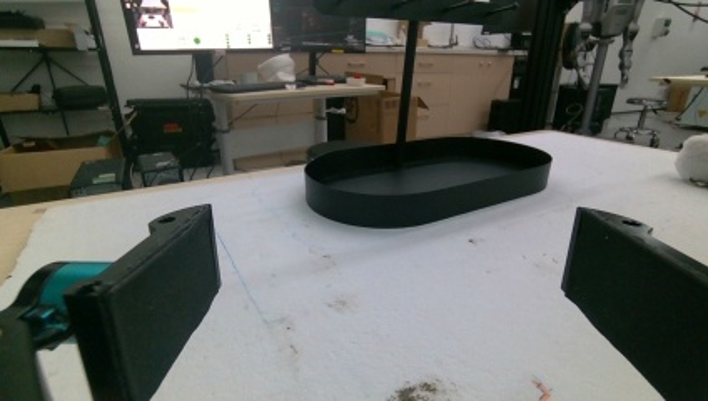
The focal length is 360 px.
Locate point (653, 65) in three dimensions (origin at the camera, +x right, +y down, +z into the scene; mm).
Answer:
(3202, -1440, 3846)

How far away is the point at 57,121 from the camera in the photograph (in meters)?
2.466

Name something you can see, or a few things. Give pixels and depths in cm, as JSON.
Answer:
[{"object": "black post", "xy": [406, 79], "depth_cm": 41.6}, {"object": "black oval tray", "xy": [428, 179], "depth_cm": 42.6}]

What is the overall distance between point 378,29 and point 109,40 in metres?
1.849

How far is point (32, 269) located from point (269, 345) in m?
0.190

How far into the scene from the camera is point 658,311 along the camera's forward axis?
65 mm

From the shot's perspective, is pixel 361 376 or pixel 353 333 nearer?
pixel 361 376

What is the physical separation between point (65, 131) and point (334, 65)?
1917mm

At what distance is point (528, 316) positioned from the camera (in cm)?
20.3

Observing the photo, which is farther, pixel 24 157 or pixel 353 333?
pixel 24 157

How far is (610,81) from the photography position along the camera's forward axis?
3951 mm

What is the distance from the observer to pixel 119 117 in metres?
2.381

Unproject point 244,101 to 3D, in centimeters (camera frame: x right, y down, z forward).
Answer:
(-41.7, -37.8, 137.5)

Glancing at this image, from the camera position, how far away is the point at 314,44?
1.871m

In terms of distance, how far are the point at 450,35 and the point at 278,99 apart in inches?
87.14

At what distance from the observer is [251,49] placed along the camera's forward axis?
1.657 metres

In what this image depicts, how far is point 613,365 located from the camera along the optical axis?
0.171 meters

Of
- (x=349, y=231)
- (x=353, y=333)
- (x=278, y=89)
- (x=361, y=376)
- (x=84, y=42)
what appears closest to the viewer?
(x=361, y=376)
